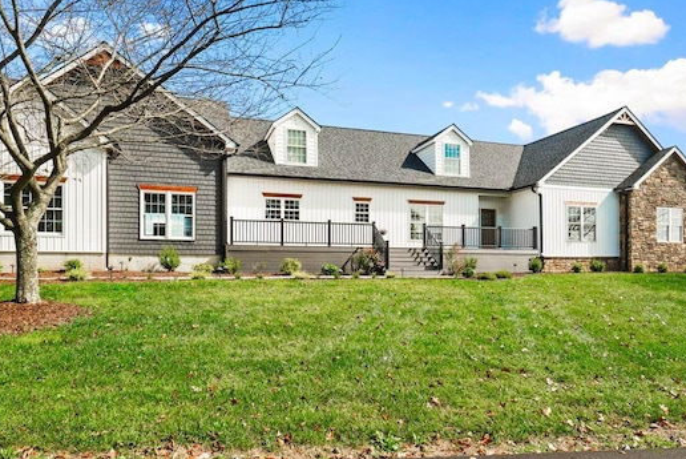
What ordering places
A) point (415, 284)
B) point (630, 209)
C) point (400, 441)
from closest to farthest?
point (400, 441)
point (415, 284)
point (630, 209)

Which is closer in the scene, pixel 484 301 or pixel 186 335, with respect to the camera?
pixel 186 335

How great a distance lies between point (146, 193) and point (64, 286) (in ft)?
19.8

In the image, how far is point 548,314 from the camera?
1086cm

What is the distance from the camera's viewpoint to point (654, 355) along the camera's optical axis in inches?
336

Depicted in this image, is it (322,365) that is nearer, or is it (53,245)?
(322,365)

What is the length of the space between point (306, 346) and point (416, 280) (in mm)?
8178

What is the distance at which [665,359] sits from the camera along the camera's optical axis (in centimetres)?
840

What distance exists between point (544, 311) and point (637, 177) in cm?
1567

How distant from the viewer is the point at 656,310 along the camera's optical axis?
11878 mm

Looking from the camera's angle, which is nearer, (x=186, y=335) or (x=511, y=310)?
(x=186, y=335)

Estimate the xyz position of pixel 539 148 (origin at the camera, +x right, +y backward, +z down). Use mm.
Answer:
(9985, -26743, -4144)

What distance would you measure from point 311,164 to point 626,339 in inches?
579

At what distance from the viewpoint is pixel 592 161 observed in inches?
928

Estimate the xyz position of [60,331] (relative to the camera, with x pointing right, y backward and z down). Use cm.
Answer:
(-461, -845, 167)

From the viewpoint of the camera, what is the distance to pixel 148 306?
10.5m

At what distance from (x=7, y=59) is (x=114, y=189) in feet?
29.9

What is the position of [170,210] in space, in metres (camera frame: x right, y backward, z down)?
(-6.02, -18.07, -0.65)

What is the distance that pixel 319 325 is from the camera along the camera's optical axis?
30.6 ft

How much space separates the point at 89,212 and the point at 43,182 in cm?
167

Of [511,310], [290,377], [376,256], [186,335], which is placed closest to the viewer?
[290,377]

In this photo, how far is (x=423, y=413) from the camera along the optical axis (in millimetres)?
6097

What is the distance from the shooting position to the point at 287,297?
1172 cm
